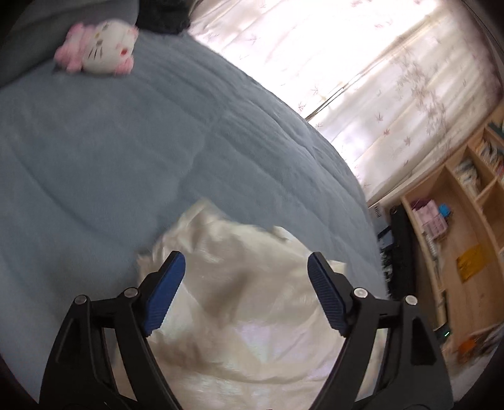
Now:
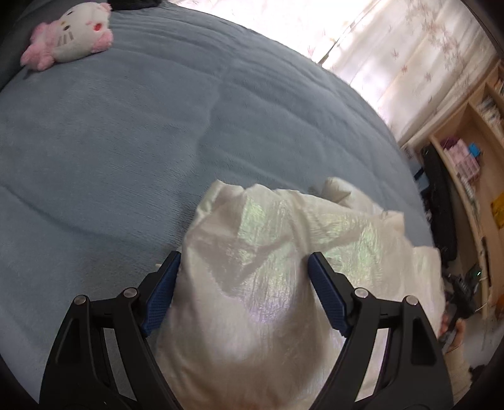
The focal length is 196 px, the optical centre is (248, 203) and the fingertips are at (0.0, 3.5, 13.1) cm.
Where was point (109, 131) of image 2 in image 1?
[116, 153]
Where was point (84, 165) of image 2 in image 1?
[97, 175]
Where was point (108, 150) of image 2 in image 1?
[114, 169]
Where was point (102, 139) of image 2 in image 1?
[110, 158]
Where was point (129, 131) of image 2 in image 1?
[130, 157]
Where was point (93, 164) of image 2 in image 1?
[103, 176]
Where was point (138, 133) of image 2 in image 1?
[136, 162]
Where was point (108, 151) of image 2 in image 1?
[114, 169]
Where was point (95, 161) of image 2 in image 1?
[104, 174]
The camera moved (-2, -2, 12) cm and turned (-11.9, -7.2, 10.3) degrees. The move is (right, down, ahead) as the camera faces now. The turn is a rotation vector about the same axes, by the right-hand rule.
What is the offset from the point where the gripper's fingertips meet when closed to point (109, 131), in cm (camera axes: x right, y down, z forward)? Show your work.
Match in image 1: (116, 153)
Lens distortion: too large to triangulate
Depth ≈ 20.0 cm
Right of the camera ≈ -18.5 cm
Down from the camera ≈ -9.6 cm
From the fingertips = (right, down, depth) - fingertips = (-18.5, -9.6, 20.0) - (0.0, 3.5, 13.1) = (-18.5, -13.1, 6.9) cm
Between the fingers? no
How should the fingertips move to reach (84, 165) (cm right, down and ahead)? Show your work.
Match in image 1: (97, 175)
Lens distortion: too large to triangulate
Depth ≈ 16.7 cm
Right of the camera ≈ -19.1 cm
Down from the camera ≈ -4.4 cm
From the fingertips = (right, down, depth) - fingertips = (-19.1, -4.4, 16.7) - (0.0, 3.5, 13.1) = (-19.1, -7.9, 3.6) cm
Between the fingers? no
